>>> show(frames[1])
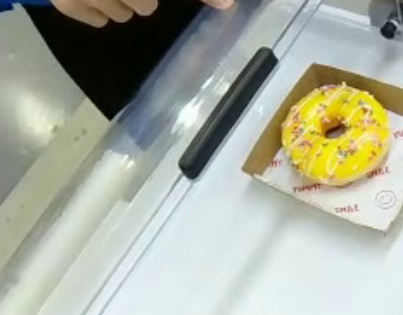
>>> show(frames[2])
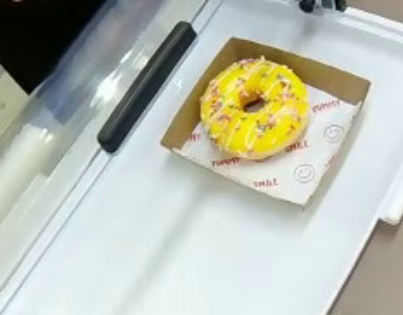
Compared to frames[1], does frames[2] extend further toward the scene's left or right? right
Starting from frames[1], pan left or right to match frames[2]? right
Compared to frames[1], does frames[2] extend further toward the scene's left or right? right
